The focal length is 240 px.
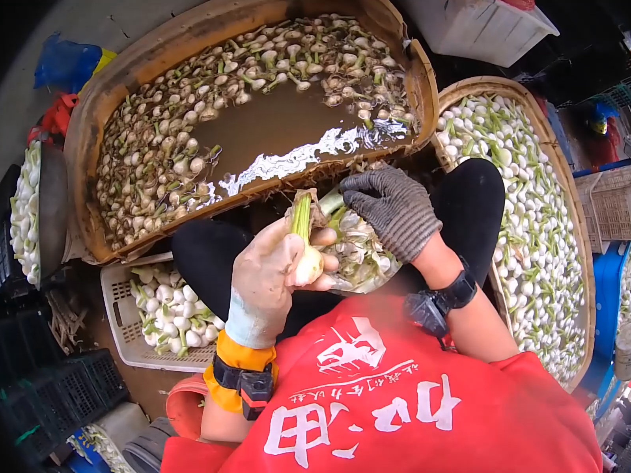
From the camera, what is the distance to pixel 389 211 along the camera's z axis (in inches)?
10.05

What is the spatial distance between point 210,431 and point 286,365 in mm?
151

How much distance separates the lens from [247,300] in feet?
0.723

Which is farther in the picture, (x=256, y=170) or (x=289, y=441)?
(x=256, y=170)

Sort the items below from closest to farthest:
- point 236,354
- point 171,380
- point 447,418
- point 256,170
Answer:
point 447,418
point 236,354
point 256,170
point 171,380

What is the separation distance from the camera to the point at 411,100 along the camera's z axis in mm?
575

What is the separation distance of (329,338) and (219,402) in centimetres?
16.5

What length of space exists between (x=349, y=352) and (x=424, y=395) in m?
0.118

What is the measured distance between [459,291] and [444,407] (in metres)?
0.130

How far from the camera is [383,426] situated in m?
0.149

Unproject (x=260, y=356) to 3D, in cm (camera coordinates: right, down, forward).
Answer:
(-6.3, 13.2, 24.2)

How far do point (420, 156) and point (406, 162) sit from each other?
0.076 m

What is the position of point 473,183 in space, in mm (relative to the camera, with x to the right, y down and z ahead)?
(285, -102, 368)

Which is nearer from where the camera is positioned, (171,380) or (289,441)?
(289,441)

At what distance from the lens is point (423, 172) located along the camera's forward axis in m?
0.816

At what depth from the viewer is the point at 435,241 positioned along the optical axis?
245mm

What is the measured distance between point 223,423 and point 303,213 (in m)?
0.276

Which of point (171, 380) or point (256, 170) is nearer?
point (256, 170)

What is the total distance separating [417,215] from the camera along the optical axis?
0.777 ft

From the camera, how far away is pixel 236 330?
0.738ft

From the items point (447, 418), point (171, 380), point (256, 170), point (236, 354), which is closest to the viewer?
point (447, 418)

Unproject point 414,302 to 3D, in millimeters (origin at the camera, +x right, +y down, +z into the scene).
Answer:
(109, 72, 246)

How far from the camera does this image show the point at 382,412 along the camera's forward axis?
0.535ft
